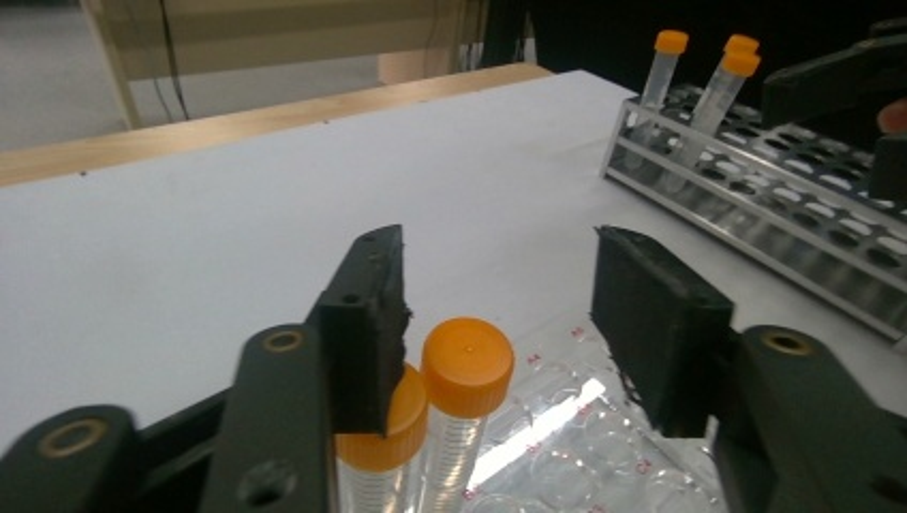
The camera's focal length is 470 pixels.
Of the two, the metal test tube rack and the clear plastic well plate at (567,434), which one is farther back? The metal test tube rack.
